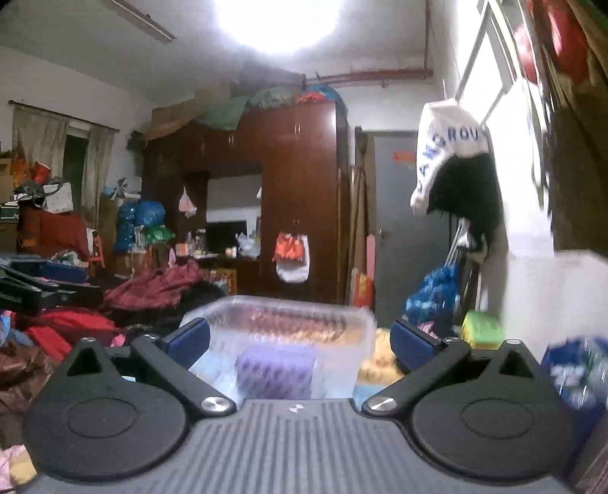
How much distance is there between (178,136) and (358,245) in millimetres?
2559

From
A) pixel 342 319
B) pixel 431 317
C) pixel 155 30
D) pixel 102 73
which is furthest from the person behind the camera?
pixel 102 73

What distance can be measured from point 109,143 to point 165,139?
37.80 inches

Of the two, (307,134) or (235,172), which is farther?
(235,172)

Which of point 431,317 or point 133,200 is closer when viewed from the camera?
point 431,317

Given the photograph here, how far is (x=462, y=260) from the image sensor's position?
1638 mm

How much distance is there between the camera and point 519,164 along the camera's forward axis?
856 millimetres

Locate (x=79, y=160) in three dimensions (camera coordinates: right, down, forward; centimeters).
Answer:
(-292.4, -124.0, 276.4)

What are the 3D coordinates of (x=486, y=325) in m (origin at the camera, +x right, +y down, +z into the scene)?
(0.821, 0.315, 1.031)

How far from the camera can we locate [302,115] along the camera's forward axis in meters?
2.601

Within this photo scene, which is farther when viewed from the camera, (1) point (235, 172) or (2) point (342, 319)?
(1) point (235, 172)

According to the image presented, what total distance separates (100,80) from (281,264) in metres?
3.746

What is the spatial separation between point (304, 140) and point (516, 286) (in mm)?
2270

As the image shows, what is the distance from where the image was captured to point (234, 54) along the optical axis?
9.044 ft

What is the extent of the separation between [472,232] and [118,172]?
13.754 ft

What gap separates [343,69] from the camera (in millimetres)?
2846

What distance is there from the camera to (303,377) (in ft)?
1.171

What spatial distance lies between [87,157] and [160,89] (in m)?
1.485

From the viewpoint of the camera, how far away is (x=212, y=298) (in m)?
1.574

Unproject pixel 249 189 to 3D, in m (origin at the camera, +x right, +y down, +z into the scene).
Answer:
(-0.634, -0.800, 3.399)

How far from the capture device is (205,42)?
246.0 centimetres

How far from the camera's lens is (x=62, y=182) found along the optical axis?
229.9cm

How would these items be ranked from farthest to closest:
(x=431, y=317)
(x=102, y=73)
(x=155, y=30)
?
(x=102, y=73) → (x=155, y=30) → (x=431, y=317)
